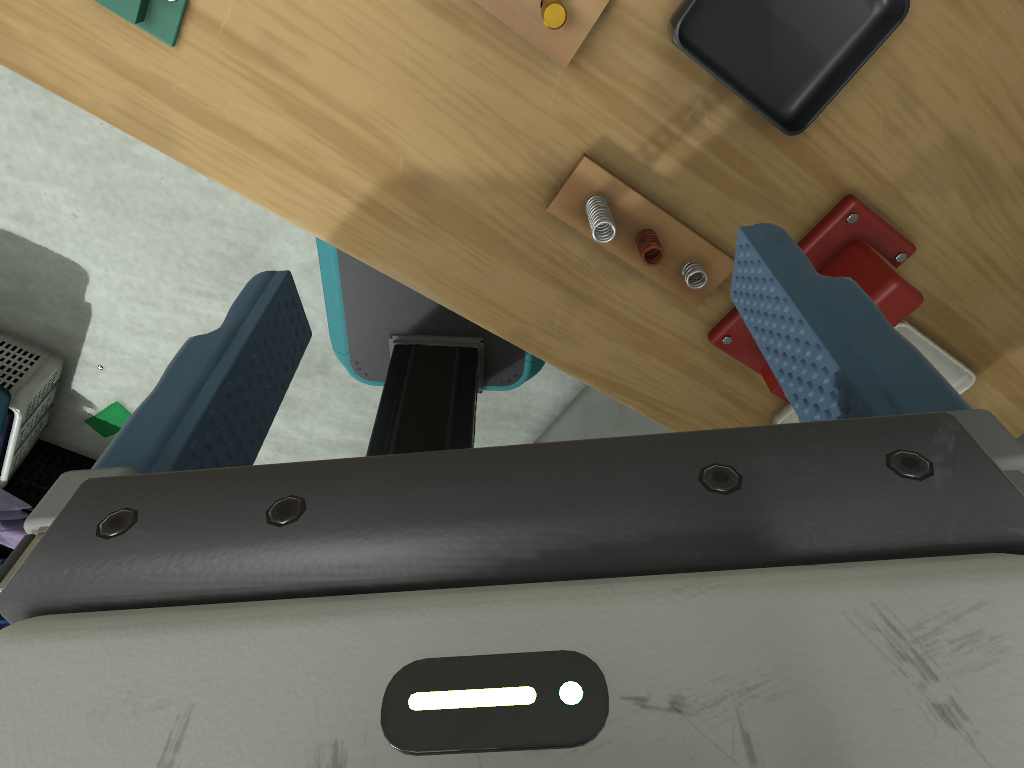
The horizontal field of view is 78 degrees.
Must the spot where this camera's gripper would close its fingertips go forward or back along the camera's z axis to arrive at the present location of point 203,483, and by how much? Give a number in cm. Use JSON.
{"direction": "back", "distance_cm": 8.2}

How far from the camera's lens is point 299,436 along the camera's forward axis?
1.715 m

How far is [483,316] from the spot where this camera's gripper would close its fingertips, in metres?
0.399

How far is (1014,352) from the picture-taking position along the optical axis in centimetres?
58.6

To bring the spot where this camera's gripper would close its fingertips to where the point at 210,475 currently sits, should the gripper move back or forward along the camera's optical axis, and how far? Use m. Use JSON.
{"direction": "back", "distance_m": 0.081}

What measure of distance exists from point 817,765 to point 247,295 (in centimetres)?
14.1

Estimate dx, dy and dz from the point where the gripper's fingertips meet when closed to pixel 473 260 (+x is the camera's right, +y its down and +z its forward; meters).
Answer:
(-0.033, -0.077, 0.364)

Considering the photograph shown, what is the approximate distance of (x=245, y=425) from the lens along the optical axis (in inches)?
5.02

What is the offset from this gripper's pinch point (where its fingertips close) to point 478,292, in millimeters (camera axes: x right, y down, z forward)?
(-29, -53, 382)

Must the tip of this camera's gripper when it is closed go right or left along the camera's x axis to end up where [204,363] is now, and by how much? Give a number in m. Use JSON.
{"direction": "left", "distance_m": 0.062}

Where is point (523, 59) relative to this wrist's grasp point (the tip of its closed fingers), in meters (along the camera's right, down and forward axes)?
(0.008, -0.198, 0.272)

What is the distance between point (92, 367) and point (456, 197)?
147.7cm

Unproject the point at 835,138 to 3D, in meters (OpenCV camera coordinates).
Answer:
(0.240, -0.183, 0.468)

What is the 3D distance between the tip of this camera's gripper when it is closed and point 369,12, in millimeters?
350

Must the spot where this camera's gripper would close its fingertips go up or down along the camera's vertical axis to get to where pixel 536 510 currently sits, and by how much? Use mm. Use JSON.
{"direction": "down", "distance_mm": 40}

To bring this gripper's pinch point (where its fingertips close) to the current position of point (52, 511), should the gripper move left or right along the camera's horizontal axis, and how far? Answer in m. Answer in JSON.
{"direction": "left", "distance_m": 0.067}

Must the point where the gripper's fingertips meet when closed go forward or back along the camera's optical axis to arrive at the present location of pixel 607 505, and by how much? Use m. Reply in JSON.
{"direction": "back", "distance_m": 0.092}

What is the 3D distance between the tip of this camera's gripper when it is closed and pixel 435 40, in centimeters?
34.0

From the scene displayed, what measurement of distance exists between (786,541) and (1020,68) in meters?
0.552

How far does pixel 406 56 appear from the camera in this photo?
0.433 m
